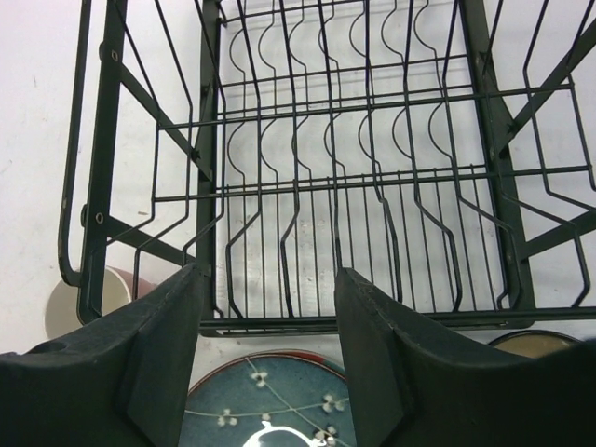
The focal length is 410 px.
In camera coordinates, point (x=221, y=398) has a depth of 14.1 in.
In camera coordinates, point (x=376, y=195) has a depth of 16.6 in.
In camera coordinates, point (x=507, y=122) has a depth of 16.2 in.
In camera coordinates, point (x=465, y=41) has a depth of 18.0 in.
